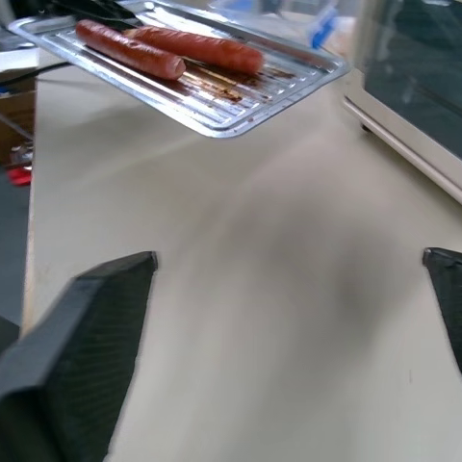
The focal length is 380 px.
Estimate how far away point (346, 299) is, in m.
0.229
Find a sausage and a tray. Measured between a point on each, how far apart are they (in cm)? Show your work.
Sausage: at (150, 60), depth ≈ 24.8 cm
Tray: at (240, 96), depth ≈ 23.9 cm
Offset across the image ≈ 6.6 cm
Depth offset = 24.8 − 23.9 = 0.9 cm
Total distance = √(offset across the image² + depth offset²) = √(6.6² + 0.9²) = 6.7 cm
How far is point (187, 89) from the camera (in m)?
0.242
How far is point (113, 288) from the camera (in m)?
0.074
